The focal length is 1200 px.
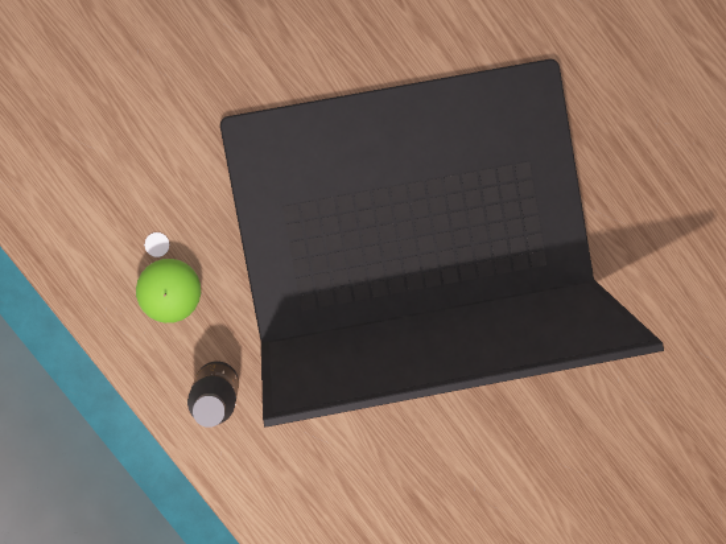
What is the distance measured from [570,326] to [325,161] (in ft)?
1.005

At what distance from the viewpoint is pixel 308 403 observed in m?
1.066

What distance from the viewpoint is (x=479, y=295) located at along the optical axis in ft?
4.165

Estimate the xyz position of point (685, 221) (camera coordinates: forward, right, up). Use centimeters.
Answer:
(128.8, 34.6, 5.5)

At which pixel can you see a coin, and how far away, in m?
(157, 244), 1.252 m

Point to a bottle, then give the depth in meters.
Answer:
[213, 394], 1.143 meters

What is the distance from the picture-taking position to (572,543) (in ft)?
4.318

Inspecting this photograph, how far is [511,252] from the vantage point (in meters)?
1.266

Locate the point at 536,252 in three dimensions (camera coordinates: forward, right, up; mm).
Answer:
(1268, 183, 20)

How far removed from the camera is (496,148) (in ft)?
4.117

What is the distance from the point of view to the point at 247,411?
50.31 inches

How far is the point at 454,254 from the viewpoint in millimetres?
1263

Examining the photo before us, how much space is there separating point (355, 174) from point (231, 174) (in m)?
0.128

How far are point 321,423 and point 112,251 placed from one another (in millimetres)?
285

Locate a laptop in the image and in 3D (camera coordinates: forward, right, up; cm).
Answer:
[419,243], at (125.9, 5.9, 3.0)

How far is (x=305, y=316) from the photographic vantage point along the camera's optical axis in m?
1.260

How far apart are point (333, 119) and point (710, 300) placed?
1.483 feet
